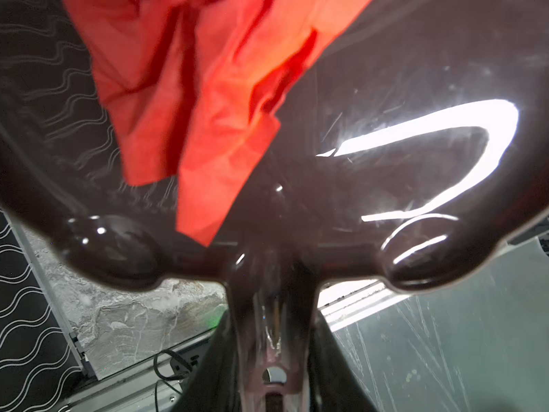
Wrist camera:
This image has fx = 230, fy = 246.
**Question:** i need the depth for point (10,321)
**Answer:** 40.0 cm

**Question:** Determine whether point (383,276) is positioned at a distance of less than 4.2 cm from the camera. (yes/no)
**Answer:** no

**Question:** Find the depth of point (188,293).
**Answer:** 41.3 cm

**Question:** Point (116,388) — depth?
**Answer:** 42.9 cm

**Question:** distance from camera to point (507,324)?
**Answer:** 40.8 cm

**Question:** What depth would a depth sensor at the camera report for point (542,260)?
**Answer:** 39.7 cm

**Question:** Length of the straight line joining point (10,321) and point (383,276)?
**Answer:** 60.0 cm

